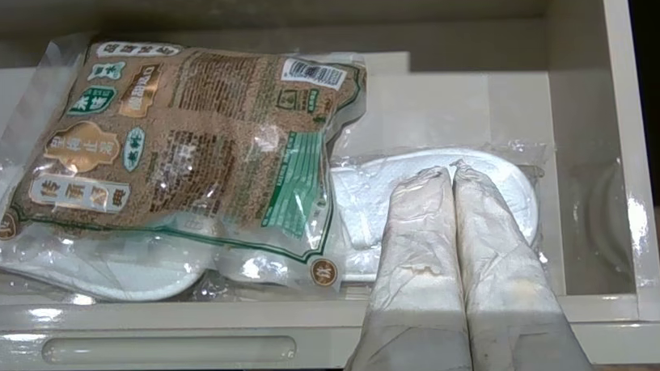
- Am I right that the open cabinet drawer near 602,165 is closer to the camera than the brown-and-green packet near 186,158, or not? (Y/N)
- Y
